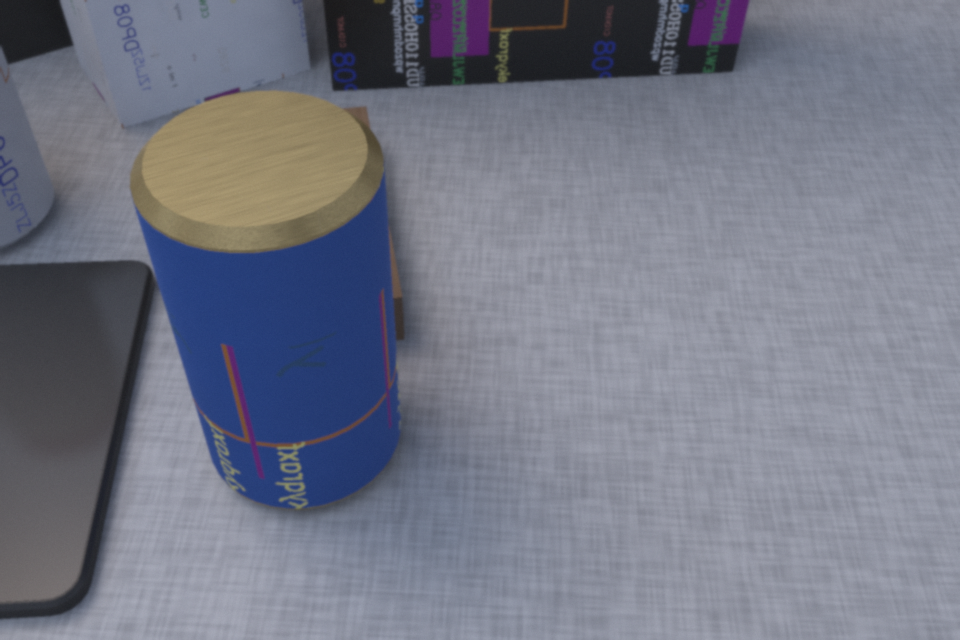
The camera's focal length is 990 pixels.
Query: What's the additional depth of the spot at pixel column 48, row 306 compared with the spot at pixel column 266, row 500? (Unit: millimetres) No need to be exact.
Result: 57 mm.
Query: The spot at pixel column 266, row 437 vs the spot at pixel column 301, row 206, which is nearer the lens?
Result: The spot at pixel column 301, row 206.
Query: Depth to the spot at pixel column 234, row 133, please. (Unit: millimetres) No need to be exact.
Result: 265 mm.
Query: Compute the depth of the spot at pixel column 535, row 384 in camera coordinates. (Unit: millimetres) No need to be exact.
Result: 366 mm.
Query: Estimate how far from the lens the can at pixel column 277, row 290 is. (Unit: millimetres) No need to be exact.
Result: 250 mm.
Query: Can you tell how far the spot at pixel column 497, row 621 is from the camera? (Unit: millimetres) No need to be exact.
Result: 301 mm.
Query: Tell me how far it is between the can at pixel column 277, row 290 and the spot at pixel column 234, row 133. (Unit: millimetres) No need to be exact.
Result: 47 mm.
